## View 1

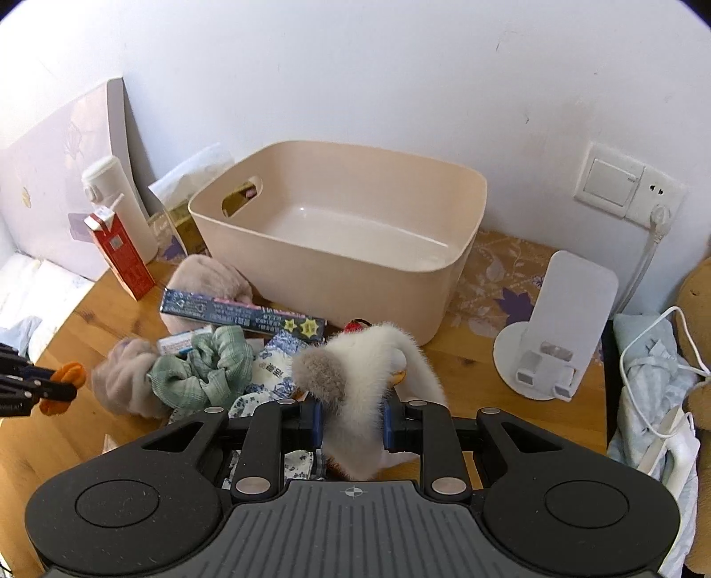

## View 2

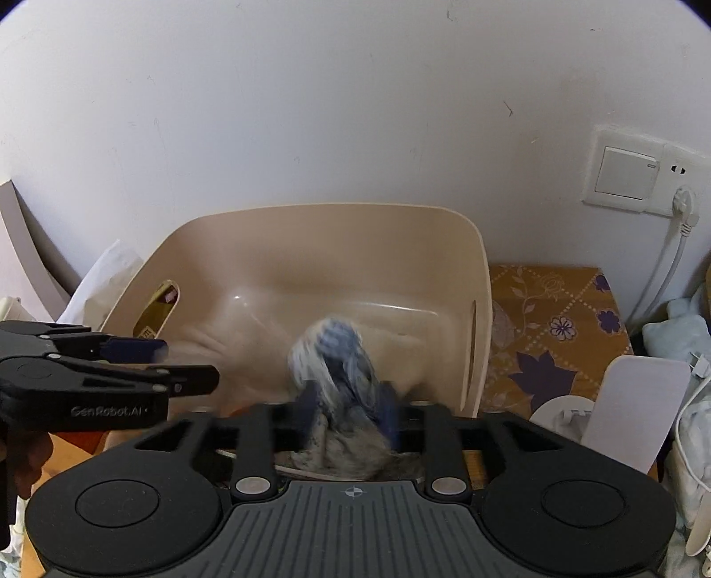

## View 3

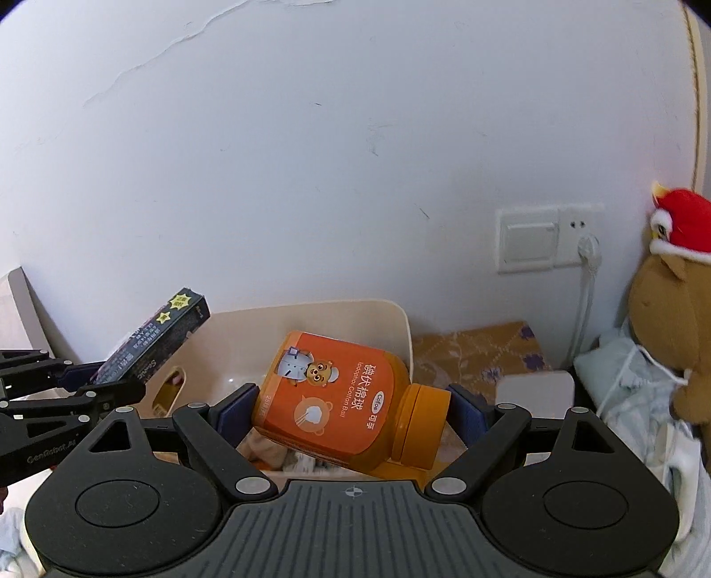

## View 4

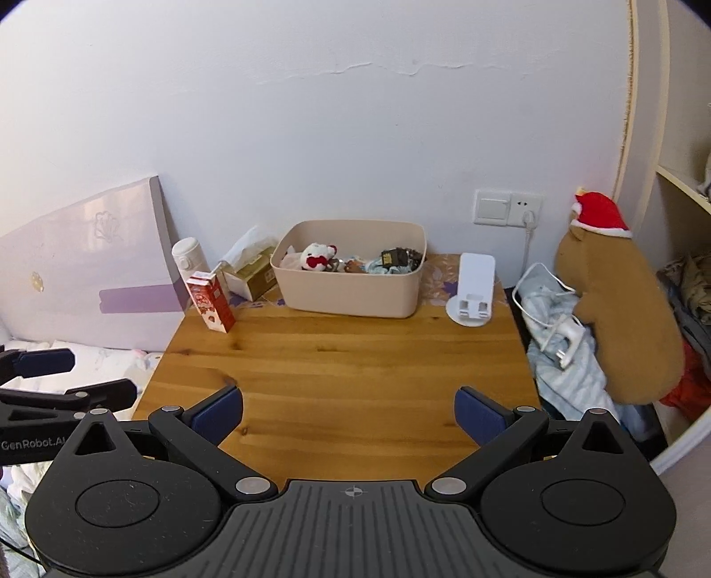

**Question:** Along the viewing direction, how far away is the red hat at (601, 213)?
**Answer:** 54.6 centimetres

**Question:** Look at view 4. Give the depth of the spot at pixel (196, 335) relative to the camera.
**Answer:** 64.8 centimetres

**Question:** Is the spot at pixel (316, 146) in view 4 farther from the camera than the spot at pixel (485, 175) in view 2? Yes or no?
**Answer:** yes

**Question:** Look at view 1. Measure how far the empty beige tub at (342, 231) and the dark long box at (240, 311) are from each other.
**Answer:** 20.4 centimetres

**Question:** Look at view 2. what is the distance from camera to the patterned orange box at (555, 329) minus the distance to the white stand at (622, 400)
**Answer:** 15.0 centimetres

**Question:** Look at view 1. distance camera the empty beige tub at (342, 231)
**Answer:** 44.2 centimetres

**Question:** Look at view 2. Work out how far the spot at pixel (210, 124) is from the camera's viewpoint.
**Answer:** 25.9 centimetres

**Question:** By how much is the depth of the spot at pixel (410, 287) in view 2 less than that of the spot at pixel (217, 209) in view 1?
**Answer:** 6.6 centimetres

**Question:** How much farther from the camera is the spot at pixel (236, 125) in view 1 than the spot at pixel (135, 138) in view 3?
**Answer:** 15.6 centimetres

